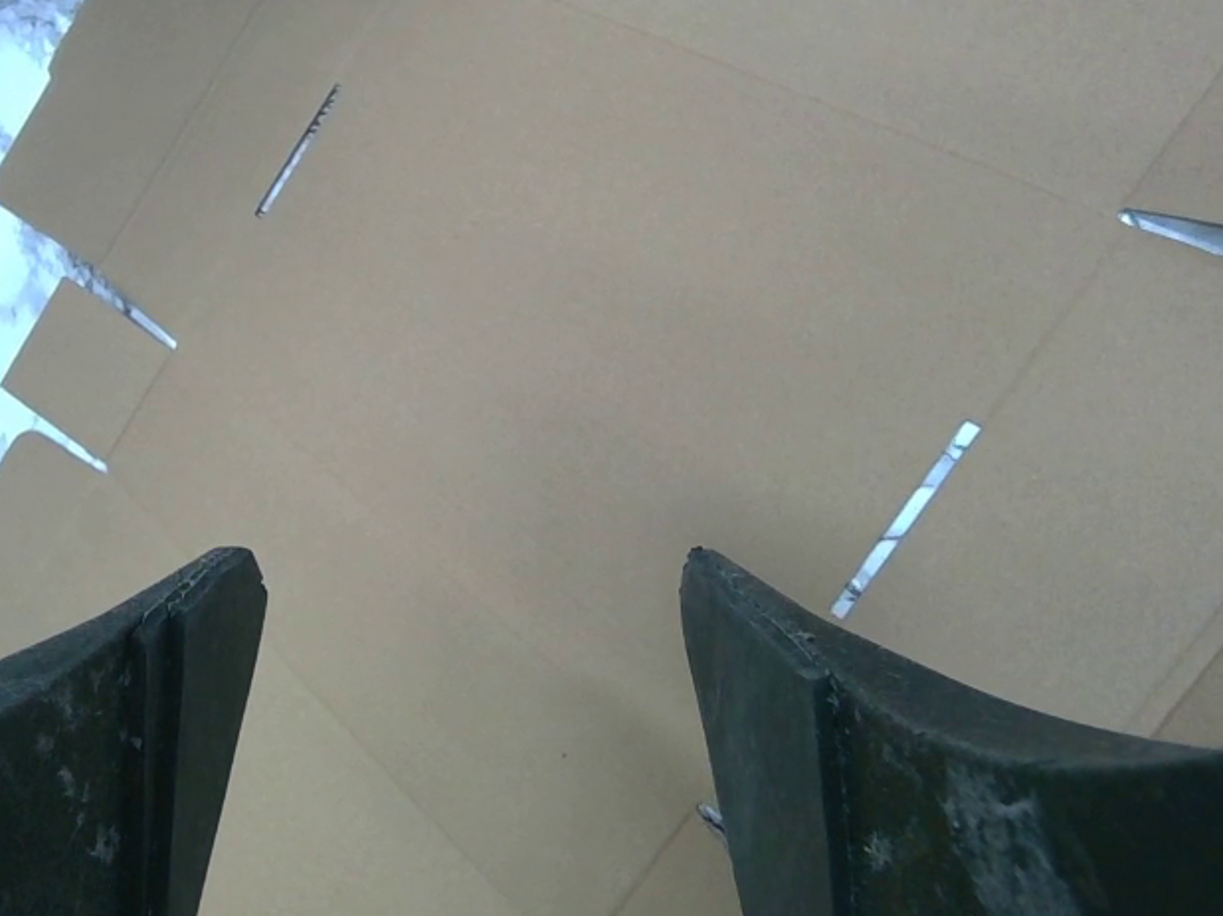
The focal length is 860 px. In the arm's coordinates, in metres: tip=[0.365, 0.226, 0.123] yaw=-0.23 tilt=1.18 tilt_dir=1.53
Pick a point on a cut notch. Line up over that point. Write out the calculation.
Cut notch: pixel (966, 434)
Where the gripper would land: (642, 614)
Gap right in the image ≈ 0.088 m
Gap up in the image ≈ 0.041 m
Image right, in the arm's axes = (cos(yaw), sin(yaw)) = (cos(-0.23), sin(-0.23)) = (0.974, -0.228)
Image up, in the arm's axes = (-sin(yaw), cos(yaw)) = (0.228, 0.974)
Move = gap right * image right + gap up * image up = 0.088 * (0.974, -0.228) + 0.041 * (0.228, 0.974) = (0.095, 0.020) m
Goal = tip + move = (0.365, 0.226) + (0.095, 0.020) = (0.460, 0.246) m
Length of the move = sqrt(0.095^2 + 0.020^2) = 0.097 m
Lined up before the move (within 0.02 m)? 0.097 >= 0.02, so no
